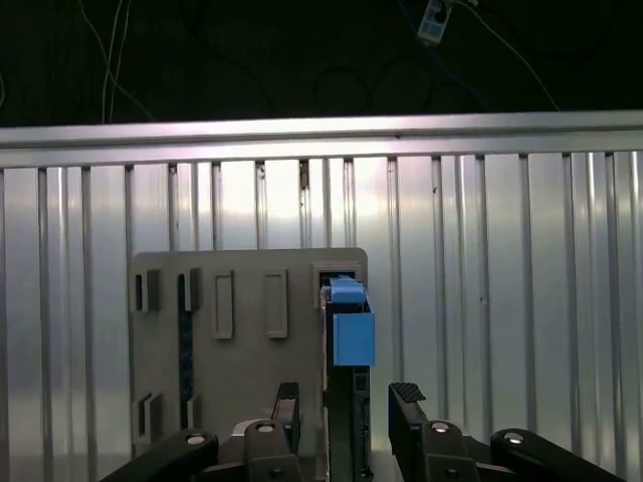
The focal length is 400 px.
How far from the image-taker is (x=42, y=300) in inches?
14.13

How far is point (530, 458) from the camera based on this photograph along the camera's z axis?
0.101m

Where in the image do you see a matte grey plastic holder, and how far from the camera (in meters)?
[242, 373], 0.348 meters

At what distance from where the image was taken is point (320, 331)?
34.7 centimetres

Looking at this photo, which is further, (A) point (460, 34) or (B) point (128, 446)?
(A) point (460, 34)

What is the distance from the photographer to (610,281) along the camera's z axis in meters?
0.360

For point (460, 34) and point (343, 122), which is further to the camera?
point (460, 34)

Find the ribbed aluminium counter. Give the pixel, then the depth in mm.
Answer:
(502, 302), 357 mm

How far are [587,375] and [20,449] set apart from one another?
51.7 centimetres

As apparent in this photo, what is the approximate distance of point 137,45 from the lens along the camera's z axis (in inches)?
46.81

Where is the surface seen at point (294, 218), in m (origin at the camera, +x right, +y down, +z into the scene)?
(-0.022, -0.026, 0.359)

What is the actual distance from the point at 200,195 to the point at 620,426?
43.3 centimetres

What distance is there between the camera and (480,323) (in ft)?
1.175

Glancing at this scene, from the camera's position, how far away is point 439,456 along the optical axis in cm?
9.8

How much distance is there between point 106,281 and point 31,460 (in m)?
0.176

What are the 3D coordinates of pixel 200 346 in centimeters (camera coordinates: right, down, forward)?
(-10.5, 8.8, 34.8)

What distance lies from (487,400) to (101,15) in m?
1.440

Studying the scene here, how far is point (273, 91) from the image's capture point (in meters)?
1.174

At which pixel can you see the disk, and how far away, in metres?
(352, 336), 0.198 metres

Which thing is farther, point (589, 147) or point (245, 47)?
point (245, 47)
